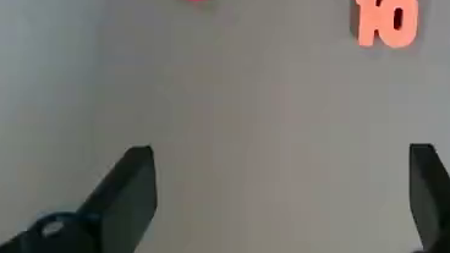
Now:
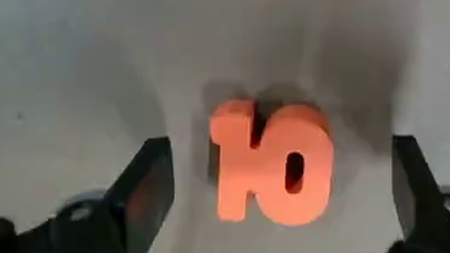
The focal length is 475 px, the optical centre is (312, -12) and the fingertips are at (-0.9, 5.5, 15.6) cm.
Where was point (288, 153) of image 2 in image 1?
[395, 8]
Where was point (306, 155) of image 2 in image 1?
[404, 9]
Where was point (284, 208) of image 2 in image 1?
[393, 37]
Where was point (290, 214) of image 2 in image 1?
[396, 40]
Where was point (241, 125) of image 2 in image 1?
out of view
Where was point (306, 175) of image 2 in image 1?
[404, 19]
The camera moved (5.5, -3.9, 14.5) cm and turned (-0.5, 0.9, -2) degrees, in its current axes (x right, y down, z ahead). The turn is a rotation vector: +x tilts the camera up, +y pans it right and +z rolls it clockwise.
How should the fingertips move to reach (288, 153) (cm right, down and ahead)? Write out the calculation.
In image 1: (395, 8)
Lens distortion: small
Corrected for the turn = (395, 8) rotated by (0.5, -0.9, 2) degrees = (387, 7)
Parallax in y = 7 - 153 = -146 px
Pixels from centre = 7 - (-12) = 19 px
Depth = (focal length * move down - pixels from centre * move ahead) / parallax = (475 * (-3.9) - 19 * 14.5) / (-146) = (-1852.5 - 275.5) / (-146) = -2128 / (-146) = 14.6 cm
Right of the camera = (x - centre x) * depth / focal length = (288 - 312) * 14.6 / 475 = -0.7 cm
Down from the camera = (y - centre y) * depth / focal length = (153 - (-12)) * 14.6 / 475 = 5.1 cm
Offset = (right, down, depth) - fingertips = (-0.7, 5.1, 14.6) - (-0.9, 5.5, 15.6) = (0.2, -0.4, -1.0) cm
Between the fingers? yes
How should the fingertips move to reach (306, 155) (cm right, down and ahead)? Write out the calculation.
In image 1: (404, 9)
Lens distortion: small
Corrected for the turn = (404, 9) rotated by (0.5, -0.9, 2) degrees = (396, 8)
Parallax in y = 8 - 155 = -147 px
Pixels from centre = 8 - (-12) = 20 px
Depth = (focal length * move down - pixels from centre * move ahead) / parallax = (475 * (-3.9) - 20 * 14.5) / (-147) = (-1852.5 - 290) / (-147) = -2142.5 / (-147) = 14.6 cm
Right of the camera = (x - centre x) * depth / focal length = (306 - 312) * 14.6 / 475 = -0.2 cm
Down from the camera = (y - centre y) * depth / focal length = (155 - (-12)) * 14.6 / 475 = 5.1 cm
Offset = (right, down, depth) - fingertips = (-0.2, 5.1, 14.6) - (-0.9, 5.5, 15.6) = (0.7, -0.4, -1.0) cm
Between the fingers? yes
